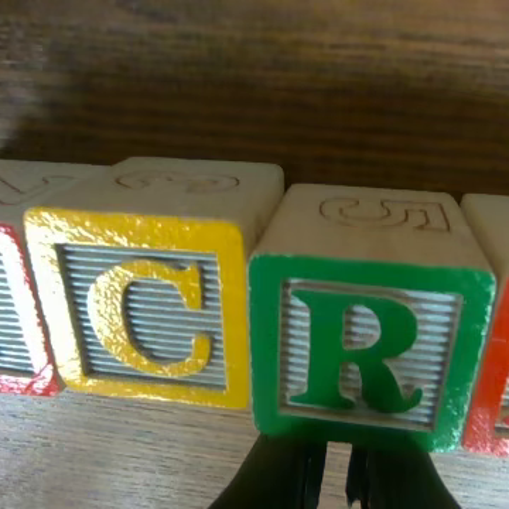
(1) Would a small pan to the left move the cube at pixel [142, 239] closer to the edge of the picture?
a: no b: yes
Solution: a
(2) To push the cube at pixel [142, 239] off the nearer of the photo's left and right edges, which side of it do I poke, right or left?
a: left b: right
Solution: b
